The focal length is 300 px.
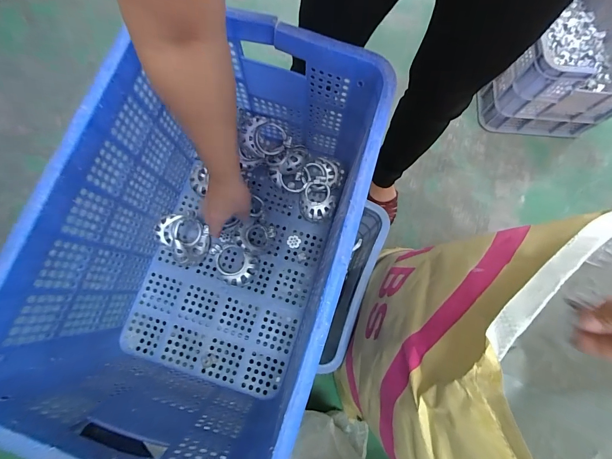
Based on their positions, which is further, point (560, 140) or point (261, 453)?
point (560, 140)

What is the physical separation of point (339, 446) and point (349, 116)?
0.653m

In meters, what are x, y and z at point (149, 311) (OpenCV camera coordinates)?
(-0.302, 0.158, 0.580)

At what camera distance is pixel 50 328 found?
15.57 inches

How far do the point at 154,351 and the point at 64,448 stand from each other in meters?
0.281

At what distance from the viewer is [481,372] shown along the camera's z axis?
218mm

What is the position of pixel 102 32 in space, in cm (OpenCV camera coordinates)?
(-78.2, -75.5, 115.2)

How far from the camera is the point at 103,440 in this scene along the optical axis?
1.048 feet

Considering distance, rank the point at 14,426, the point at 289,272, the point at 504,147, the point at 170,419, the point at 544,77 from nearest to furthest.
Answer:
1. the point at 14,426
2. the point at 170,419
3. the point at 289,272
4. the point at 544,77
5. the point at 504,147

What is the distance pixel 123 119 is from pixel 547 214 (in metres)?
1.128

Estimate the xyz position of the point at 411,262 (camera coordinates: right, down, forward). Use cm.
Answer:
(16.6, 5.3, 47.3)

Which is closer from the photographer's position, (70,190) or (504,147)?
(70,190)

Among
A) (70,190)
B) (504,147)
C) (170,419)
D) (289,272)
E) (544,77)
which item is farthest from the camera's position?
(504,147)

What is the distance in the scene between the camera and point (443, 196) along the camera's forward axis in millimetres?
951

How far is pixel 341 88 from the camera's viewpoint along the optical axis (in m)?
0.436

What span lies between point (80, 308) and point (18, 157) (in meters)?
0.791

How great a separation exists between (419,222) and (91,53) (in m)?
1.318

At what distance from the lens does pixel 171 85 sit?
291mm

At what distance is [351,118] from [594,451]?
525mm

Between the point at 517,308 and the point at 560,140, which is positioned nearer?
the point at 517,308

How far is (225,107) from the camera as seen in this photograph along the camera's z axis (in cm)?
34.5

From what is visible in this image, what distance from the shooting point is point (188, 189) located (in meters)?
0.622

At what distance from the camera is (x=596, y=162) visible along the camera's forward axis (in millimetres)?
959
